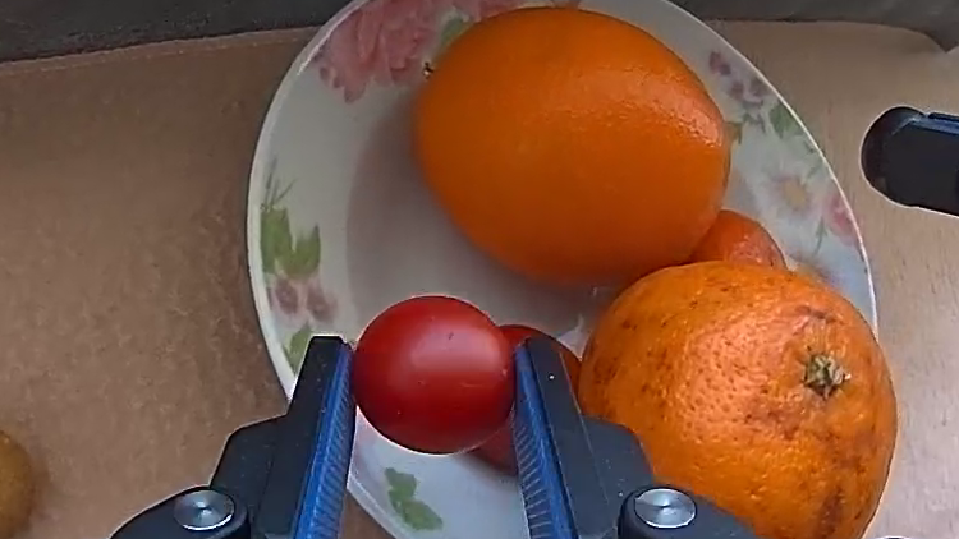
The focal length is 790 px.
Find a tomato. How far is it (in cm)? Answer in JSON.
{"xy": [434, 373], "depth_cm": 10.9}
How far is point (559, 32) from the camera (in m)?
0.169
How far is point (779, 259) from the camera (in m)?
0.195
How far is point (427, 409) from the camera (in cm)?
10.9
